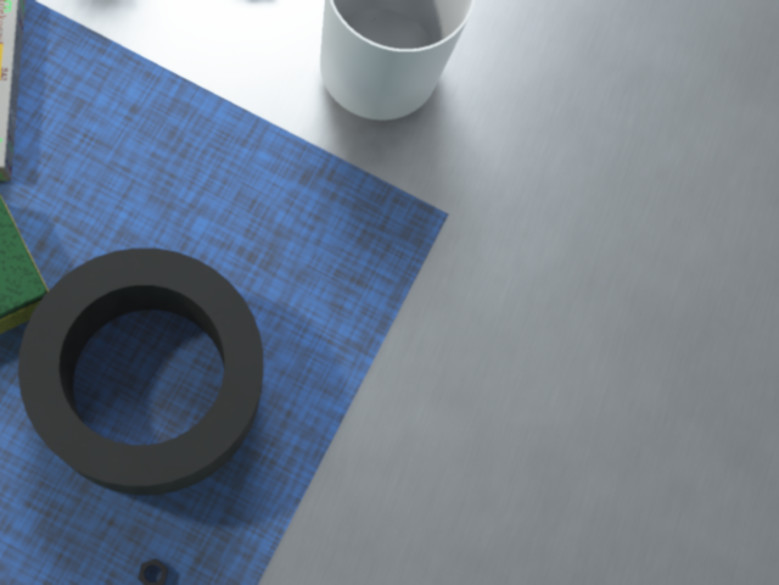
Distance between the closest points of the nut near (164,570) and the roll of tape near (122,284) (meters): 0.030
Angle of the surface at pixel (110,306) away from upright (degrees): 0
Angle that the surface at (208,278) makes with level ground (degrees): 0
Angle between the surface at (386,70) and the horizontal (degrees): 88
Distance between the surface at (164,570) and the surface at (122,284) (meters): 0.139
